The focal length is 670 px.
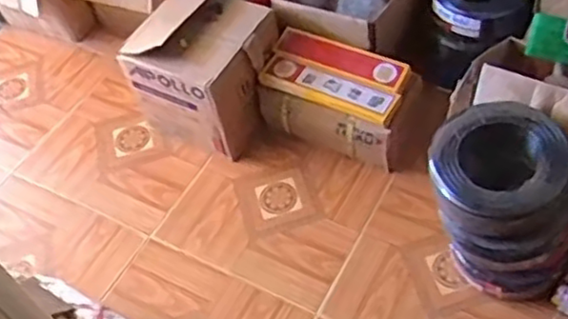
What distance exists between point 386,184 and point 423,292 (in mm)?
260

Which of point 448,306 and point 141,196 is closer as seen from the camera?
point 448,306

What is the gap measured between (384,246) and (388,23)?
1.540 feet

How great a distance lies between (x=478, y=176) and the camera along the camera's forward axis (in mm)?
1172

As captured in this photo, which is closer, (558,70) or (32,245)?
(558,70)

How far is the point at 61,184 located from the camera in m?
1.555

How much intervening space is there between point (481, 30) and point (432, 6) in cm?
12.2

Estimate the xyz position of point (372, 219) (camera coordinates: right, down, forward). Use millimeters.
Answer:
(183, 124, 1391)

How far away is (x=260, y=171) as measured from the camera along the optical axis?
1.505 meters

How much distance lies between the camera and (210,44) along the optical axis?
1.408 metres

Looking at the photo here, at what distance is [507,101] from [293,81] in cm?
47.4

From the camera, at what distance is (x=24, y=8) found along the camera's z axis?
178.7 centimetres

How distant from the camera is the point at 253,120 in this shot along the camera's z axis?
4.953 ft

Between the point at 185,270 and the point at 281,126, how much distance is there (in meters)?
0.385

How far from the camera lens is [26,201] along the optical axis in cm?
154.1

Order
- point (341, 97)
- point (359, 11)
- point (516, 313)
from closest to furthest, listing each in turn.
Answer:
point (516, 313) → point (341, 97) → point (359, 11)

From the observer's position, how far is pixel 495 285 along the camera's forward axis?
121.4 cm

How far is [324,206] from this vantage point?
4.688 feet

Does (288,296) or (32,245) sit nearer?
(288,296)

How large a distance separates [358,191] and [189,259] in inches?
14.95

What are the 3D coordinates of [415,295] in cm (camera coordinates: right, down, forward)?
(25.0, 25.9, 127.5)

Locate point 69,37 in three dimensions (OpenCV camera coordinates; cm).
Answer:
(-58.0, -33.1, 185.5)

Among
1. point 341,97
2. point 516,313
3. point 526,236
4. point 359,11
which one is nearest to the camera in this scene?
point 526,236
